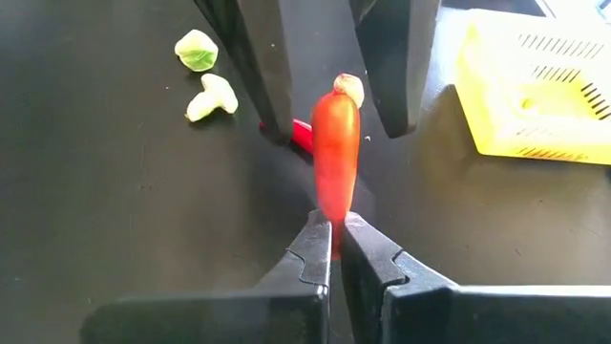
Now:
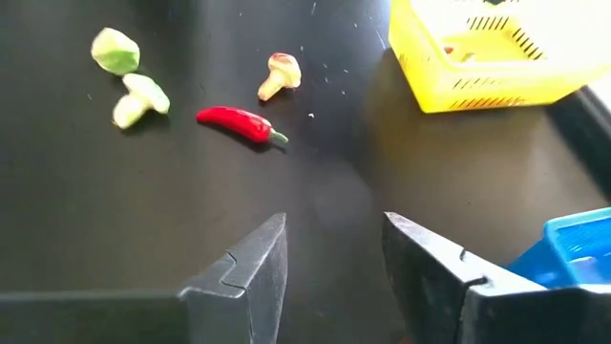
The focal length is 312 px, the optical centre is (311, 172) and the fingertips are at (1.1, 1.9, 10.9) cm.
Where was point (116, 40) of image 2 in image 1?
[200, 41]
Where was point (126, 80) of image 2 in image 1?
[204, 79]
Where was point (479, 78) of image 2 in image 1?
[543, 131]
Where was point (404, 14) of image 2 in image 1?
[474, 55]
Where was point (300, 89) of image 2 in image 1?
[360, 111]
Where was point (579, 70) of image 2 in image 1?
out of view
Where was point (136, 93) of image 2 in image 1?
[210, 92]
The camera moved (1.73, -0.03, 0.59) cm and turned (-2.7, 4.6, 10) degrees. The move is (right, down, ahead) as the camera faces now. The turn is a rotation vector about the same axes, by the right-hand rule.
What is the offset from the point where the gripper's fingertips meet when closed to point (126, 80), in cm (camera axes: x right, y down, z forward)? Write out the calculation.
Match in image 1: (204, 79)
Lens distortion: small
With the camera's turn undone = (204, 79) rotated by (2.7, -4.6, -10) degrees = (157, 83)
Disparity in x = 157 − 126 = 31 px
Pixels from centre = 157 − 311 = -154 px
Depth = (focal length × move right − pixels from centre × move ahead) ÷ disparity = (312 × 1.73 − (-154) × 0.59) ÷ 31 = (539.76 − (-90.86)) ÷ 31 = 630.62 ÷ 31 = 20.3 cm
Right of the camera ≈ -12.2 cm
Down from the camera ≈ -6.1 cm
From the fingertips = (right, down, depth) − fingertips = (-12.2, -6.1, 20.3) − (1.1, 1.9, 10.9) = (-13.3, -8.0, 9.4) cm
Would closing now pinch that exact spot? no
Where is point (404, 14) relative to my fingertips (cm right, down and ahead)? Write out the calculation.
Match in image 1: (474, 55)
Lens distortion: small
With the camera's turn undone = (474, 55) rotated by (2.7, -4.6, -10) degrees = (423, 18)
Disparity in x = 423 − 404 = 19 px
Pixels from centre = 423 − 311 = 112 px
Depth = (focal length × move right − pixels from centre × move ahead) ÷ disparity = (312 × 1.73 − 112 × 0.59) ÷ 19 = (539.76 − 66.08) ÷ 19 = 473.68 ÷ 19 = 24.9 cm
Right of the camera = (x − centre x) × depth ÷ focal length = (404 − 311) × 24.9 ÷ 312 = 7.4 cm
Down from the camera = (y − centre y) × depth ÷ focal length = (14 − 172) × 24.9 ÷ 312 = -12.6 cm
From the fingertips = (right, down, depth) − fingertips = (7.4, -12.6, 24.9) − (1.1, 1.9, 10.9) = (6.3, -14.5, 14.0) cm
Would closing now pinch that exact spot? no
